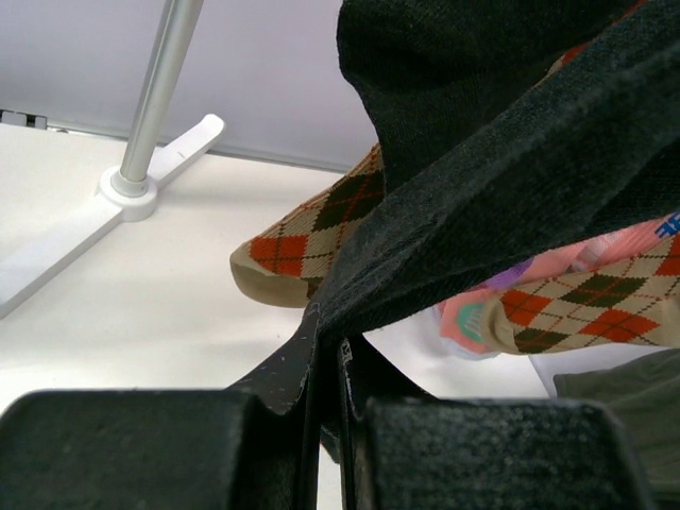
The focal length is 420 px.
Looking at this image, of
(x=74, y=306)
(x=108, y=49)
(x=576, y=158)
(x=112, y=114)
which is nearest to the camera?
(x=576, y=158)

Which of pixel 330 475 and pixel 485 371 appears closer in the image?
pixel 330 475

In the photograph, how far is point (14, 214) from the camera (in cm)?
38.0

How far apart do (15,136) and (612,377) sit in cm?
74.8

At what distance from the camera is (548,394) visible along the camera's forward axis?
604 mm

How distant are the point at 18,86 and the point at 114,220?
220 mm

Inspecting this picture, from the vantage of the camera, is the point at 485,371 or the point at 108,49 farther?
the point at 485,371

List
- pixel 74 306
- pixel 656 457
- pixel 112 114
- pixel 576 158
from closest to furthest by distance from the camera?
pixel 576 158 < pixel 74 306 < pixel 656 457 < pixel 112 114

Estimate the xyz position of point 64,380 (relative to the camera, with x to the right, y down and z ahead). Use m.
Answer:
(-0.218, 0.097, 0.325)

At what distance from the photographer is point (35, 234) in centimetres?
37.9

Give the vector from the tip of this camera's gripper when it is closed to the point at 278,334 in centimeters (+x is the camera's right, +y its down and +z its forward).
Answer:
(-6.1, 6.1, 29.6)

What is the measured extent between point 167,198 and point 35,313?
18.5 centimetres

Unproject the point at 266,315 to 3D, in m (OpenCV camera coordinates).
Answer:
(-0.080, 0.061, 0.452)

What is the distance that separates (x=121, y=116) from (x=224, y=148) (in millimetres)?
135

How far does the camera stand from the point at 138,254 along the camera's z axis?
42.0cm

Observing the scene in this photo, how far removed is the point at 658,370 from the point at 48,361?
2.067ft

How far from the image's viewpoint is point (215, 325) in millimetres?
415

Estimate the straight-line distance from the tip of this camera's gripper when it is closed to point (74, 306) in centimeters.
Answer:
31.2

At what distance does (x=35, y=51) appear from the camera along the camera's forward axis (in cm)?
45.1

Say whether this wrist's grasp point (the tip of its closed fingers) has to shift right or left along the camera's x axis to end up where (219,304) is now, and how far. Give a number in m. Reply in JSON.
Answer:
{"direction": "left", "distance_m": 0.121}

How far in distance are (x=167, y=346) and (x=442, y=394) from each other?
0.321 meters

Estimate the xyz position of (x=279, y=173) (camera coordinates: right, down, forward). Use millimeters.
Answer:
(-86, -122, 600)

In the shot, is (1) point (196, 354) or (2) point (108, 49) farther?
(2) point (108, 49)

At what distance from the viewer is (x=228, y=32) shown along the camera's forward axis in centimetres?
50.1

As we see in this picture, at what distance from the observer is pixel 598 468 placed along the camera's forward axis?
3.1 centimetres

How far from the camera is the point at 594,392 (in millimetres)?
539

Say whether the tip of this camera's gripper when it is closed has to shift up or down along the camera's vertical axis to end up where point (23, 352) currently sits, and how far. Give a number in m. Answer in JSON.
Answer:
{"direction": "down", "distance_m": 0.053}
